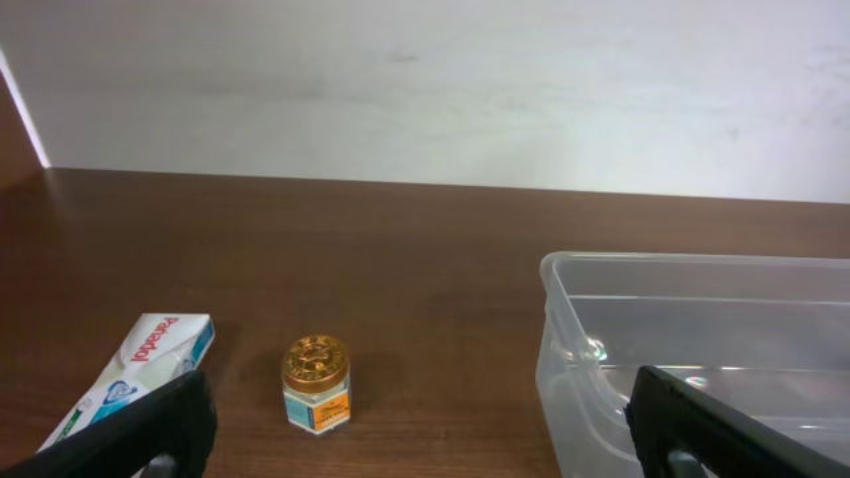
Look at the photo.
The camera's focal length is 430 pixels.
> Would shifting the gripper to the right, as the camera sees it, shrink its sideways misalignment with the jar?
No.
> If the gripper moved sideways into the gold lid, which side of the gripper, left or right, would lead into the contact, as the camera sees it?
Left.
